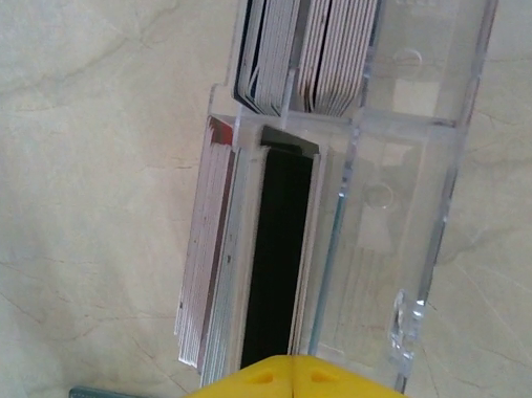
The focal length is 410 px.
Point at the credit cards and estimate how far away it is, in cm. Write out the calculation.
Pixel: (208, 265)
Endpoints: (186, 364), (224, 121)
Size in the image = √((224 - 186)² + (364 - 121)²) = 246 px
Actual size ≈ 9.3 cm
Depth = focal length × actual size / size in the image = 410 × 9.3 / 246 = 15.5 cm
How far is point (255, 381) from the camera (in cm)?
7.9
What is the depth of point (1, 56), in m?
0.25
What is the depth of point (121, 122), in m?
0.22
